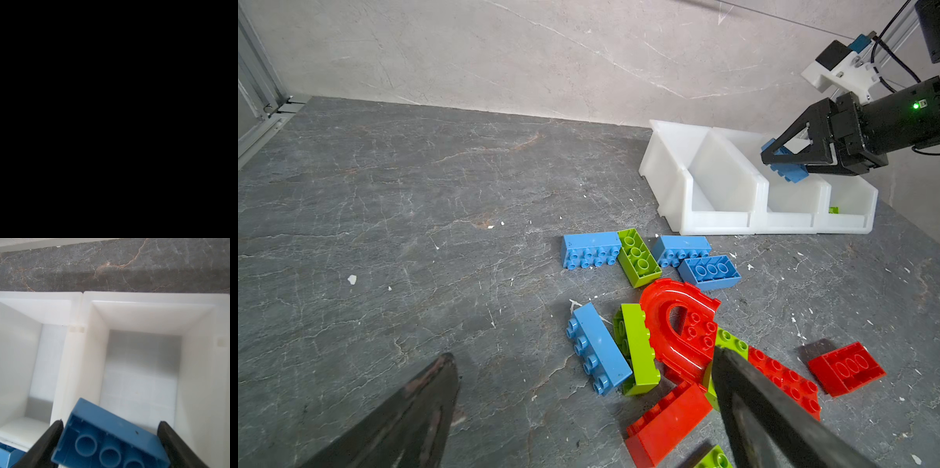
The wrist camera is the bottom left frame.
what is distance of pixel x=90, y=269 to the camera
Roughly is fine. Approximately 0.22 m.
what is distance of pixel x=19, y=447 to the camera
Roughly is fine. Approximately 0.16 m.
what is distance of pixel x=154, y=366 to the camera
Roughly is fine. Approximately 0.17 m.
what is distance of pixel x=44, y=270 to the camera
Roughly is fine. Approximately 0.24 m.
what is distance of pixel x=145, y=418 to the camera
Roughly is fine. Approximately 0.17 m.
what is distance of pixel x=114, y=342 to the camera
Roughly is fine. Approximately 0.19 m.
